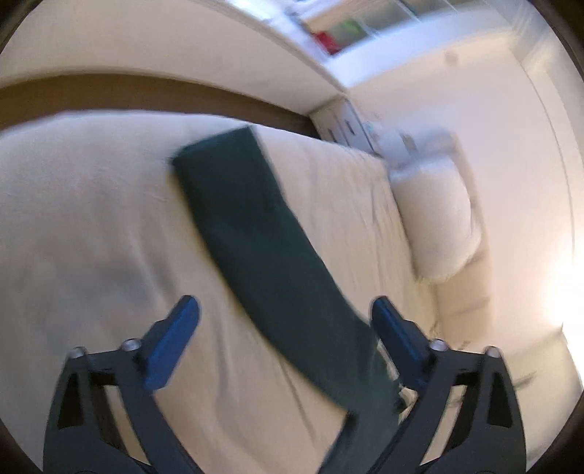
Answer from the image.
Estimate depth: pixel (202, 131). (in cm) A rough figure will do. roughly 25 cm
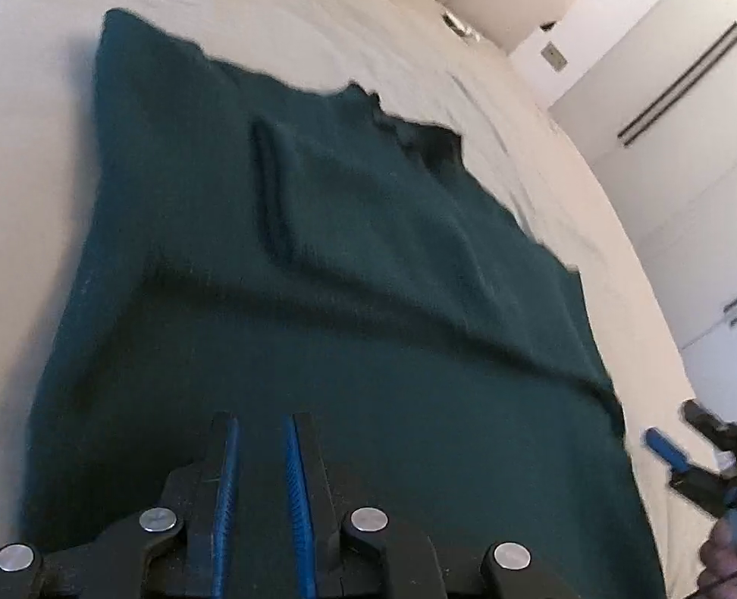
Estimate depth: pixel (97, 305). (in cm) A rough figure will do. roughly 14 cm
